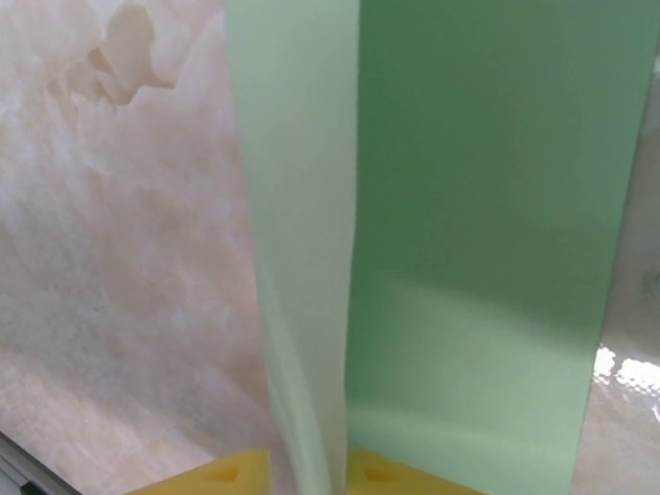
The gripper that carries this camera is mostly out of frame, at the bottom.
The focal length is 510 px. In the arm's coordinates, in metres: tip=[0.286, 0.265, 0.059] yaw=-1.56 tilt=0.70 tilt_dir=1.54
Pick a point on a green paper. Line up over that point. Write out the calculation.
Green paper: pixel (505, 74)
Where the gripper would land: (424, 362)
Gap right in the picture ≈ 0.011 m
Gap up in the picture ≈ 0.067 m
Picture right, in the arm's axes = (cos(yaw), sin(yaw)) = (cos(-1.56), sin(-1.56)) = (0.011, -1.000)
Picture up, in the arm's axes = (-sin(yaw), cos(yaw)) = (1.000, 0.011)
Move = gap right · picture right + gap up · picture up = 0.011 · (0.011, -1.000) + 0.067 · (1.000, 0.011) = (0.067, -0.010) m
New position = tip + move = (0.286, 0.265) + (0.067, -0.010) = (0.353, 0.255) m
Distance to move = √(0.067² + (-0.010)²) = 0.068 m
Lined up before the move (within 0.02 m)? 0.068 ≥ 0.02, so no
